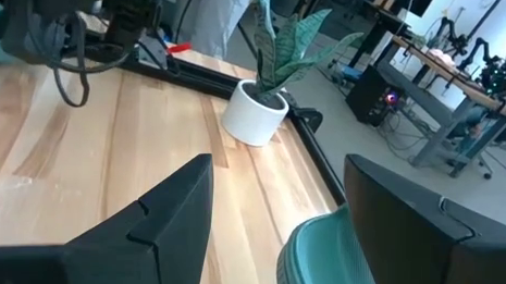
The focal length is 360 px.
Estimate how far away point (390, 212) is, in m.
0.080
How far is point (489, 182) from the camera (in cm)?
368.5
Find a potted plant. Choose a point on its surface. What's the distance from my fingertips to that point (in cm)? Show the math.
Where the fingertips would meet: pixel (288, 167), depth ≈ 10.9 cm
Potted plant: pixel (257, 110), depth ≈ 56.7 cm
Ahead = object depth − fingertip depth = 56.7 − 10.9 = 45.8 cm
Right of the fingertips ≈ -0.5 cm
Down from the fingertips ≈ -1.3 cm
Total distance = √(ahead² + right² + down²) = √(45.8² + (-0.5)² + (-1.3)²) = 45.8 cm
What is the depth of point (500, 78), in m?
3.231
